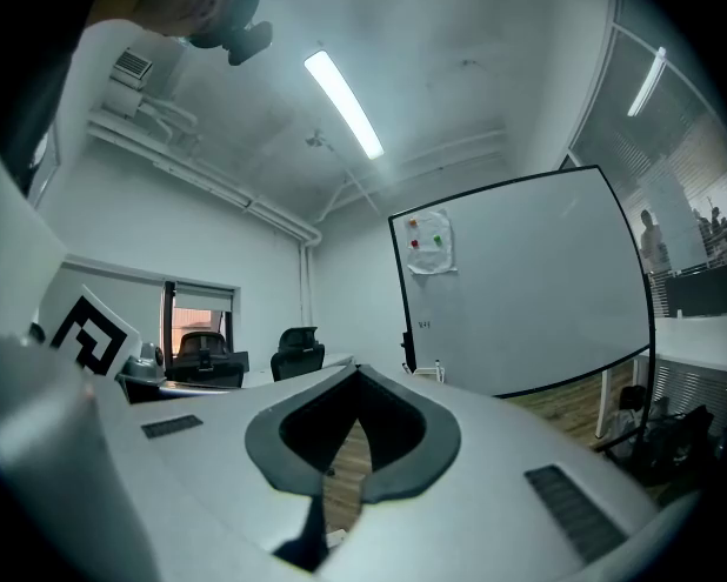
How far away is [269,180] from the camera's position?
7.726 feet

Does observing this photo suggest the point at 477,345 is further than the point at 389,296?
No

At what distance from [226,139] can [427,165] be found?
2.925 metres

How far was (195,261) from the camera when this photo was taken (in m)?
1.542

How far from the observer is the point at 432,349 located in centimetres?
70.9

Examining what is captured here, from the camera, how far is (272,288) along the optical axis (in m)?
2.433

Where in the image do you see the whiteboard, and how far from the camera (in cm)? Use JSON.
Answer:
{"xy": [524, 286], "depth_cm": 56.1}

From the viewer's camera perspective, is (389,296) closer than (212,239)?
No

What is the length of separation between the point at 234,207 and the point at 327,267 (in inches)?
70.04

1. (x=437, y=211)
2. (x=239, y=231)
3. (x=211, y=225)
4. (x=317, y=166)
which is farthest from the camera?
(x=317, y=166)

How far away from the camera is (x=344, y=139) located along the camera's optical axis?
1941 mm

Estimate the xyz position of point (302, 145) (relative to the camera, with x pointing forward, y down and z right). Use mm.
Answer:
(1907, -1973, -813)

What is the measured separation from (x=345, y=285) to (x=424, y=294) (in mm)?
2278

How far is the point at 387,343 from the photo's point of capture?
101.61 inches

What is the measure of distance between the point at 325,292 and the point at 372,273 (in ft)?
3.019

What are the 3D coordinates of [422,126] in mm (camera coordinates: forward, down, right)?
(1818, -2235, 830)

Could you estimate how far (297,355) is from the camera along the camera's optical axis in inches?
45.81

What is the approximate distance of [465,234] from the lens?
2.242ft
